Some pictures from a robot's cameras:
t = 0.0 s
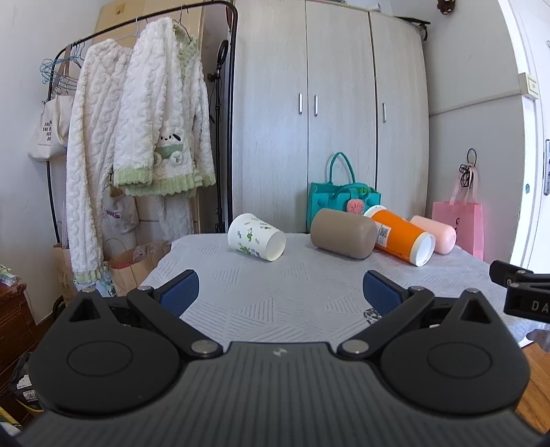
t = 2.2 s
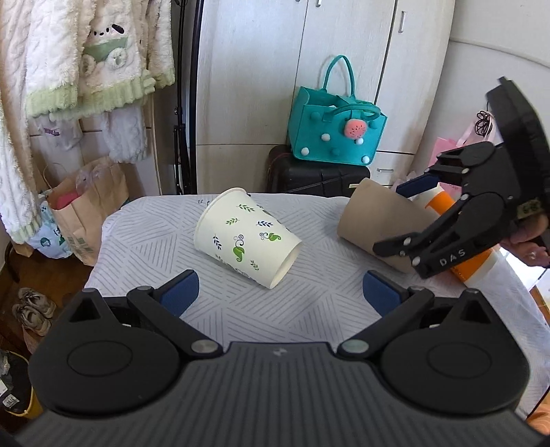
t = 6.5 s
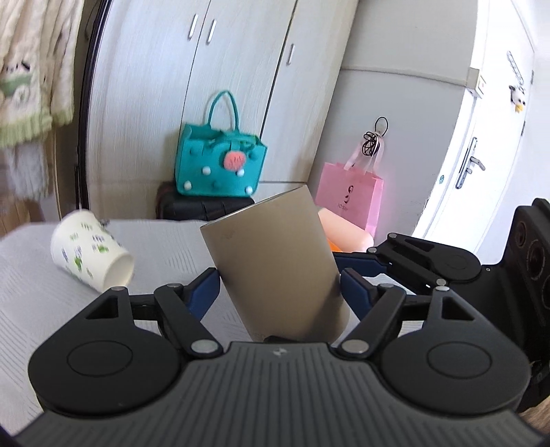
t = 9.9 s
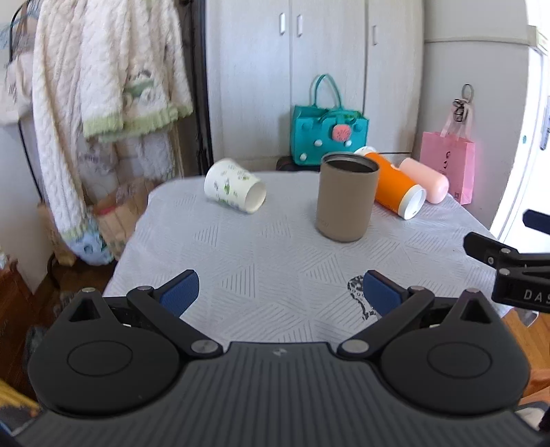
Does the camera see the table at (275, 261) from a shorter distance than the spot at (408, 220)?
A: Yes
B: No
A
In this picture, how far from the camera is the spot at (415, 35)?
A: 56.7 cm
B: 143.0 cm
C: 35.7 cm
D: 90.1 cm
D
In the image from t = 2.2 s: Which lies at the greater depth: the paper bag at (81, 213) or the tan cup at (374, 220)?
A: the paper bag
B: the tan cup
A
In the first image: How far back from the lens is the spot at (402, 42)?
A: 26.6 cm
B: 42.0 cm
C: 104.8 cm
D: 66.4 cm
C
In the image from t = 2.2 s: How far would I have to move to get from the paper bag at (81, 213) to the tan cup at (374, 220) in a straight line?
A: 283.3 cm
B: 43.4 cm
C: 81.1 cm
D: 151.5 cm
C
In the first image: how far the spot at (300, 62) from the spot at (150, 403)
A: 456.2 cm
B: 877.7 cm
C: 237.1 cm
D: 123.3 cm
D
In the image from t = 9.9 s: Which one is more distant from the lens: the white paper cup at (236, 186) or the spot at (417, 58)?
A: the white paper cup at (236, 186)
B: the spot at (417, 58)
B
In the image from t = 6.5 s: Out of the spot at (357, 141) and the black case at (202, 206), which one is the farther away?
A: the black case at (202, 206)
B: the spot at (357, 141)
B
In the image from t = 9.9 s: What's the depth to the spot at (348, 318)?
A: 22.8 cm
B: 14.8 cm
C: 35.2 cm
A
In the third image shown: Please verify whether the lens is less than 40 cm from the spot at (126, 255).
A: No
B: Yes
B
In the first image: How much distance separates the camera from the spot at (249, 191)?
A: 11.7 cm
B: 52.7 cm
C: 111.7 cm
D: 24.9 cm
C
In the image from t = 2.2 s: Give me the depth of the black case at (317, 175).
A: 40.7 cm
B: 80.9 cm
B
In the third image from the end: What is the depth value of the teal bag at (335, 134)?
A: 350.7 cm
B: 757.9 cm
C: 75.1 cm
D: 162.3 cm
C
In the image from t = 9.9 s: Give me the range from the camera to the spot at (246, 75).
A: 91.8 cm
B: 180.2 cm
A
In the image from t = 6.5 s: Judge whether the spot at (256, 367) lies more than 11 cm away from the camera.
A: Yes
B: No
B
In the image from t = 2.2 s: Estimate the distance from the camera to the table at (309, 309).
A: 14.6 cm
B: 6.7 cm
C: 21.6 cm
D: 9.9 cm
C
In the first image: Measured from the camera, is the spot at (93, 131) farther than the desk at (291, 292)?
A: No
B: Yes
B
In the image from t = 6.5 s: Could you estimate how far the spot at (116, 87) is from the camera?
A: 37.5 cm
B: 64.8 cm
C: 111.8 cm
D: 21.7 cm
B
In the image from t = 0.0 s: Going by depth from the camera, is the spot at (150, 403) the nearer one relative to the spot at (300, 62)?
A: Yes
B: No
A
